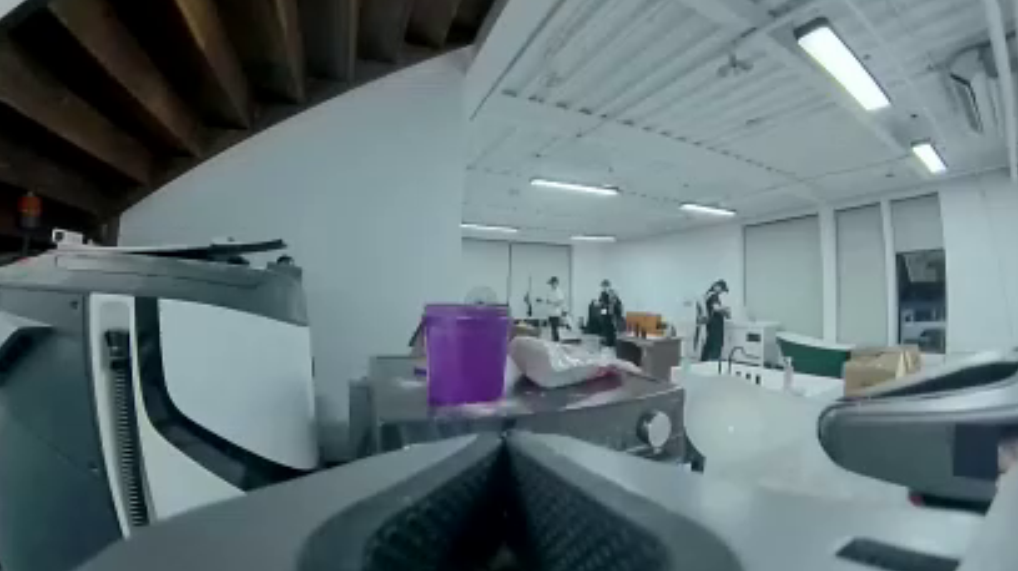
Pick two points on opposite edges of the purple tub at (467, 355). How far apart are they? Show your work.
Actual size ≈ 13.9 cm
Edge pixels: (425, 355), (505, 355)
Apparent size = 505 − 425 = 80 px
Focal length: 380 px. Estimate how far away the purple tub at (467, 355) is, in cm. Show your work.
Depth = focal length × actual size ÷ apparent size = 380 × 13.9 ÷ 80 = 66.0 cm
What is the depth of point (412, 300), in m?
2.009
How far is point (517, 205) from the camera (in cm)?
485.4
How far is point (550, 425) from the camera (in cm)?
57.0
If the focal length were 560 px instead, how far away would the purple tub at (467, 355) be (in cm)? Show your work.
Depth = focal length × actual size ÷ apparent size = 560 × 13.9 ÷ 80 = 97.3 cm
